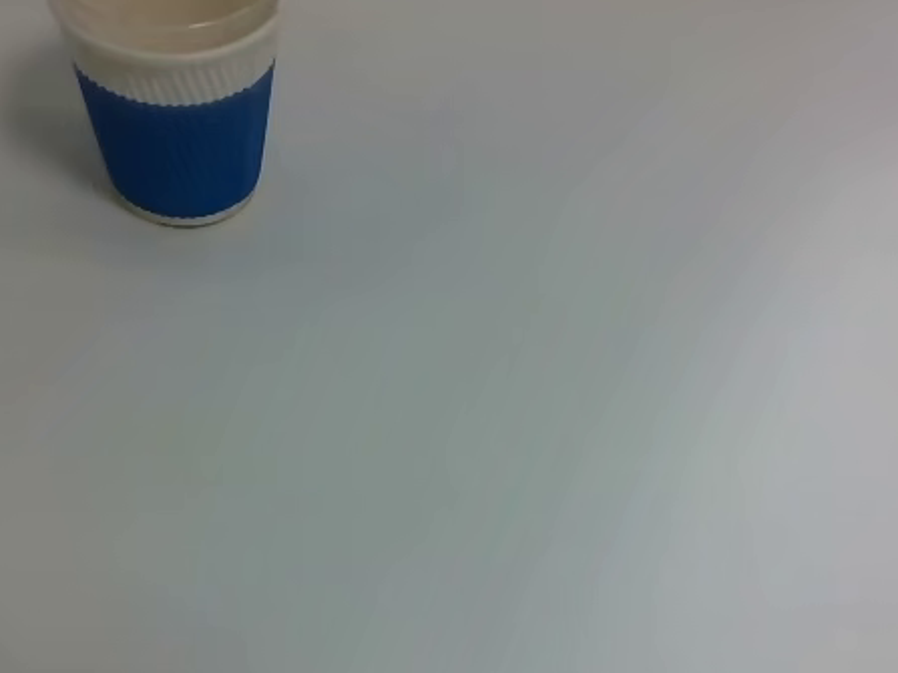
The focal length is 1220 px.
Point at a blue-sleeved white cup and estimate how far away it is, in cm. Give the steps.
Position in the image: (175, 83)
Edges: (79, 84), (270, 84)
Apparent span = 270 - 79 = 191 px
Real span ~ 5.1 cm
Depth = focal length * real span / apparent span = 1220 * 5.1 / 191 = 32.6 cm
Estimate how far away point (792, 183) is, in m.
0.421
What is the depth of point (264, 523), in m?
0.315
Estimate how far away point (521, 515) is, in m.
0.326
